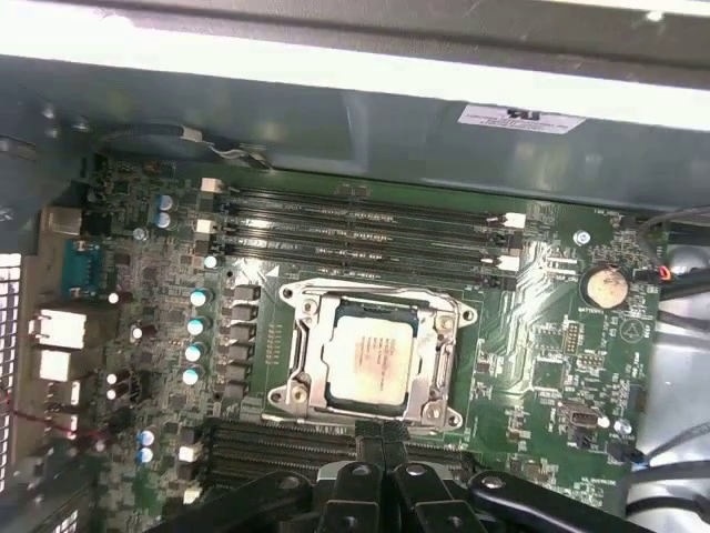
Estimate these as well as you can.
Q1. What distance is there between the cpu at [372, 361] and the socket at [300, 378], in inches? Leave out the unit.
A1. 1.6

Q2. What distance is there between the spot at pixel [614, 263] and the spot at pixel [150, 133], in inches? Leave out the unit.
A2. 9.0

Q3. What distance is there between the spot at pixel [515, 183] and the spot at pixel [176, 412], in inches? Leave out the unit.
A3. 8.3

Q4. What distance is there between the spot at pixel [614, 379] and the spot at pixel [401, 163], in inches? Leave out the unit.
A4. 6.3

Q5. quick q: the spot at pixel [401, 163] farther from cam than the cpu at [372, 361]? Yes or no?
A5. No

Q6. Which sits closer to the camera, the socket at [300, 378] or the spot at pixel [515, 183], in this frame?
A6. spot at pixel [515, 183]

